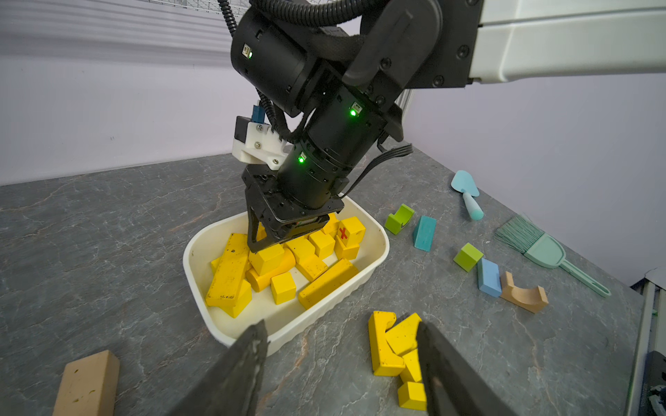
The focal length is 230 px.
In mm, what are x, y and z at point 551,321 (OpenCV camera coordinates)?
(336, 171, 363)

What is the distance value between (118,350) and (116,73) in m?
0.416

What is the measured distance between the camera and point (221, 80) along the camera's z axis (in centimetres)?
50.0

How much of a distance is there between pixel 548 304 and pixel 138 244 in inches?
25.38

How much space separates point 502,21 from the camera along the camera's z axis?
11.8 cm

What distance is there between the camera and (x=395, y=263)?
1.292 ft

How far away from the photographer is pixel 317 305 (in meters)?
0.246

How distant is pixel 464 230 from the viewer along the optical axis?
497 mm

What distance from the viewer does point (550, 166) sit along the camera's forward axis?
53.7 cm

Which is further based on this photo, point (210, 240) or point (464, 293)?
point (464, 293)

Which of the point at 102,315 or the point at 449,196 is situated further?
the point at 449,196

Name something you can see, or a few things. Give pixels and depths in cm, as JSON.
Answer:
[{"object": "green block", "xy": [399, 219], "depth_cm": 44.4}, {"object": "blue block", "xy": [489, 277], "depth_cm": 38.6}]

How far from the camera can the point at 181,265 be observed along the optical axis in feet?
1.058

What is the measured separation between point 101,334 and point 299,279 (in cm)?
21.9

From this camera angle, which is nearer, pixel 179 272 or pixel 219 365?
pixel 219 365

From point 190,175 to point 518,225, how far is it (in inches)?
27.91

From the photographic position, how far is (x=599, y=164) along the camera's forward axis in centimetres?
47.8

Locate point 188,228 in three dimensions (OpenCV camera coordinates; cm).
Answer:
(-23.4, 3.5, 37.0)
